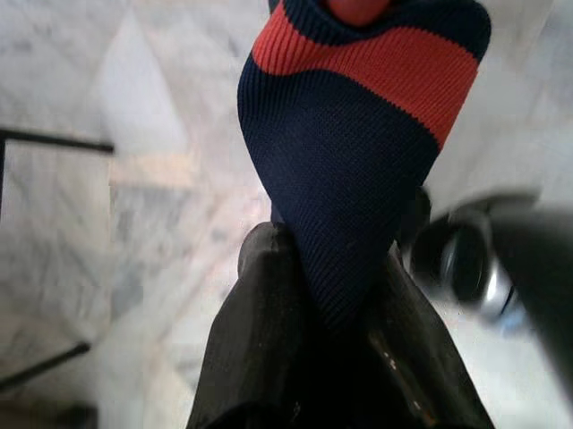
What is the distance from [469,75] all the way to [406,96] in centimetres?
1.5

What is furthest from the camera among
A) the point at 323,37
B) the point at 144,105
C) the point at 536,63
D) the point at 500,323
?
the point at 144,105

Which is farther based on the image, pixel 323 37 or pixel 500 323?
pixel 500 323

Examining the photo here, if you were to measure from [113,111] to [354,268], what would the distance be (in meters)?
0.846

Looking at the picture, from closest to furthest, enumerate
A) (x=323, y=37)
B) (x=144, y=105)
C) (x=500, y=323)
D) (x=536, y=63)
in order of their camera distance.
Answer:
(x=323, y=37) < (x=500, y=323) < (x=536, y=63) < (x=144, y=105)

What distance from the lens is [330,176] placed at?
0.214 feet

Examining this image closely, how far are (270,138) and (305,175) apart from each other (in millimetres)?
13

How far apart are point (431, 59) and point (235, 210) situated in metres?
0.725

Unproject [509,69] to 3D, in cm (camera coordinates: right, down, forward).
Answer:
(33.1, -22.2, 55.6)

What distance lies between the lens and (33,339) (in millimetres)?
999

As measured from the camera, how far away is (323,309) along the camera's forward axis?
61 mm

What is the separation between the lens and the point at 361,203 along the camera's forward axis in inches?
2.43

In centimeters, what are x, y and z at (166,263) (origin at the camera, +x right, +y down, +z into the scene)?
(-28.0, 10.7, 83.2)

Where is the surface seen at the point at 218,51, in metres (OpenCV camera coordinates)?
(-0.130, -0.300, 0.670)

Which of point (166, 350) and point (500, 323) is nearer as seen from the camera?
point (500, 323)

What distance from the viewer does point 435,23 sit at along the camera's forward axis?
0.060 meters

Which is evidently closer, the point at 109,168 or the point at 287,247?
the point at 287,247

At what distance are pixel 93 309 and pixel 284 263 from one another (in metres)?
0.999

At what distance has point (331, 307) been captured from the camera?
6.0 cm

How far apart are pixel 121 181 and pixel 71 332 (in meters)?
0.433

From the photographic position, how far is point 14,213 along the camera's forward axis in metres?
0.911

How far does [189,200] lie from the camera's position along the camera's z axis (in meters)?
0.782

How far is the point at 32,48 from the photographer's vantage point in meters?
0.840
